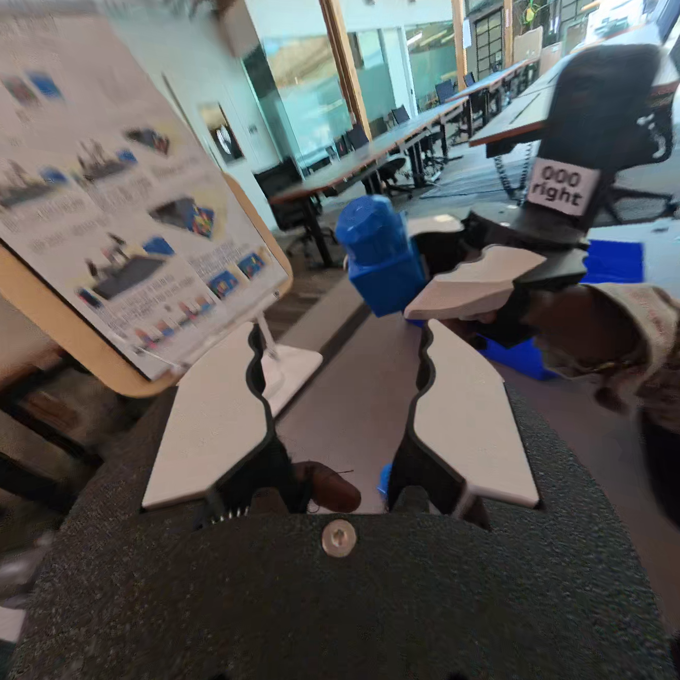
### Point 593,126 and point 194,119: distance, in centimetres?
roughly 560.4 cm

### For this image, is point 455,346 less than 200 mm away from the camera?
Yes.

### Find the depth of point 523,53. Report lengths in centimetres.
Approximately 463.5 cm.

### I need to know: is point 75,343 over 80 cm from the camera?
No.

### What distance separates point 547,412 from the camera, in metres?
0.345 m.

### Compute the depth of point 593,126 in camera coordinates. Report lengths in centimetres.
Somewhere near 15.6 cm.

